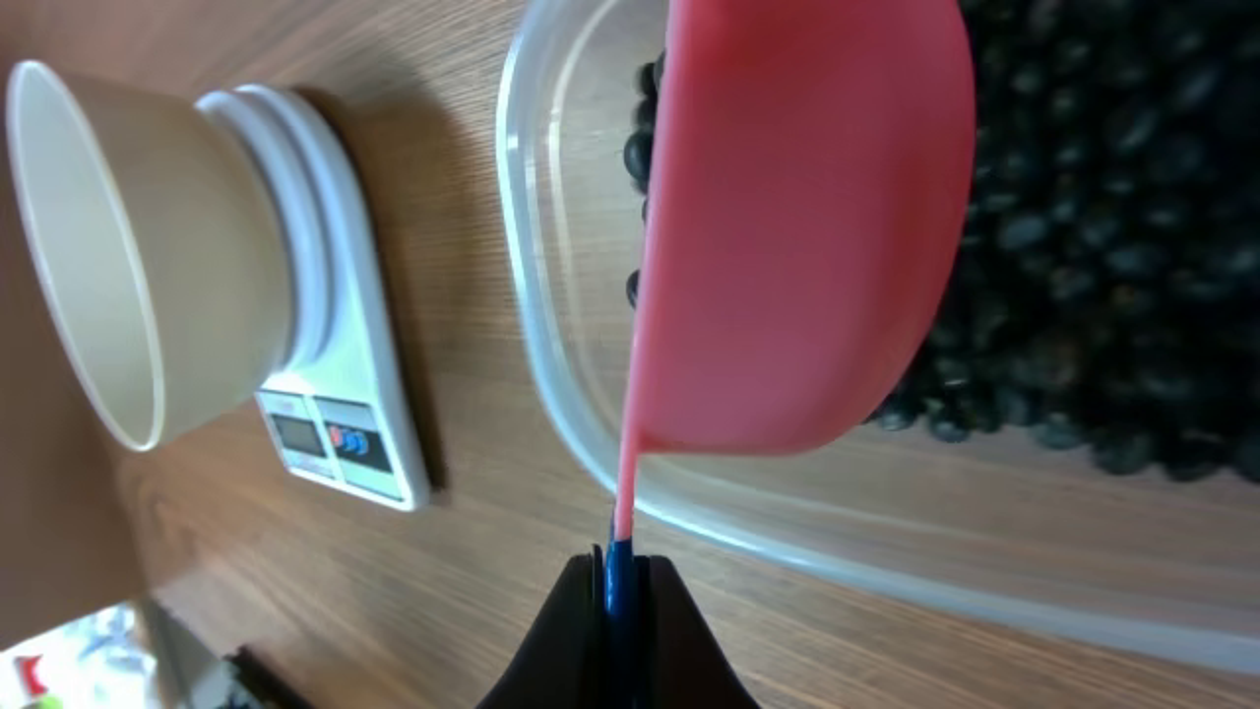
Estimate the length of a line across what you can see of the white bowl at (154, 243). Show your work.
True size ≈ 13.8 cm
Opposite edges: (102, 82), (214, 416)
Size in the image = √((214 - 102)² + (416 - 82)²) = 352 px
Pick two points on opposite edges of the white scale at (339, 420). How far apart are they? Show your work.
True size ≈ 21.4 cm
Opposite edges: (262, 87), (354, 494)
Size in the image = √((354 - 262)² + (494 - 87)²) = 417 px
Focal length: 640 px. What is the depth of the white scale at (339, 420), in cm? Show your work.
Depth = focal length × true size / size in the image = 640 × 21.4 / 417 = 32.8 cm
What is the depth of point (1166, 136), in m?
0.104
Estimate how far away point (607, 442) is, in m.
0.144
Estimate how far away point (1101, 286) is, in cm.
11.1
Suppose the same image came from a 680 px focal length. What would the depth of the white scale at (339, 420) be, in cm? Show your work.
Depth = focal length × true size / size in the image = 680 × 21.4 / 417 = 34.9 cm
